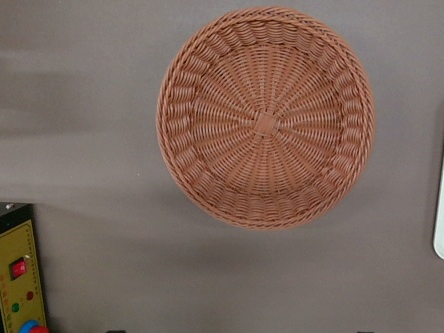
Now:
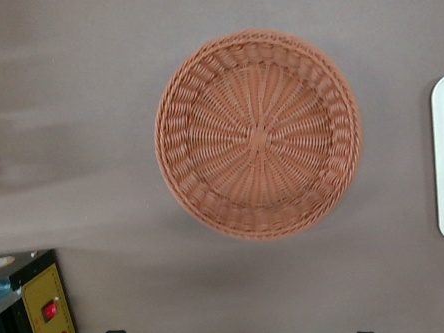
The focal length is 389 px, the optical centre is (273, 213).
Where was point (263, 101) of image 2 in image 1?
[277, 85]
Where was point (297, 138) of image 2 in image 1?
[306, 130]
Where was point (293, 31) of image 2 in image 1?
[320, 17]
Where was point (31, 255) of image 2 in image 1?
[6, 207]
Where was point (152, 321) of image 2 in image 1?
[125, 294]
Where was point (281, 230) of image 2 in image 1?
[274, 222]
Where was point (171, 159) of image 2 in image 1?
[171, 130]
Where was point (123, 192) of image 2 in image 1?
[115, 156]
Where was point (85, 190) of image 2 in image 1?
[75, 148]
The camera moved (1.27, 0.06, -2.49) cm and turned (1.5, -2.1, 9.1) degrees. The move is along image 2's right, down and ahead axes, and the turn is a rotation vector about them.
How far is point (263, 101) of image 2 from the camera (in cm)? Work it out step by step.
In image 1: (277, 85)
Lens distortion: small
With the camera's turn undone = (277, 85) rotated by (-1.5, 2.1, -9.1) degrees = (272, 96)
Shift in x = 272 - 263 = 9 px, too small to triangulate
Estimated depth ≈ 57.3 cm
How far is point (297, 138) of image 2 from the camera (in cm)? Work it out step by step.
In image 1: (306, 130)
Lens distortion: small
With the camera's turn undone = (306, 130) rotated by (-1.5, 2.1, -9.1) degrees = (307, 135)
Shift in x = 307 - 297 = 10 px
Pixels from centre = 307 - 273 = 34 px
Depth = (focal length * move right - pixels from centre * move ahead) / shift = (389 * 1.27 - 34 * (-2.49)) / 10 = (494.03 - (-84.66)) / 10 = 578.69 / 10 = 57.9 cm
